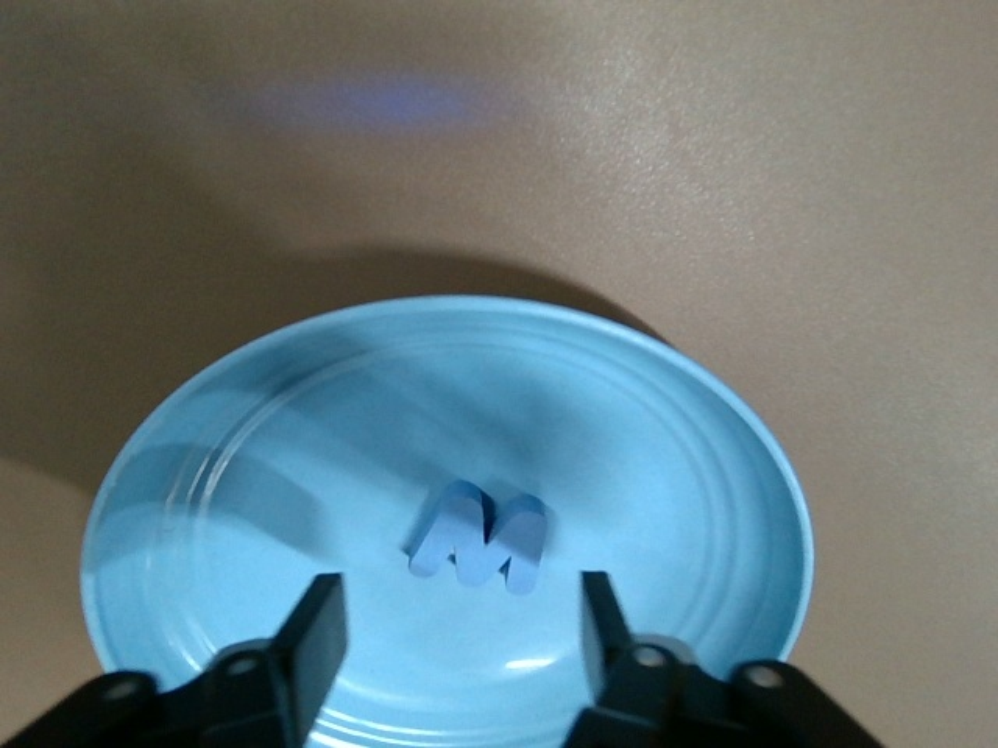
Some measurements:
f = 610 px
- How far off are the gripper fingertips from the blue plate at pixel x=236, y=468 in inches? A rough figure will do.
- About 3 inches.
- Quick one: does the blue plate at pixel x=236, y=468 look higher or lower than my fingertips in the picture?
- Higher.
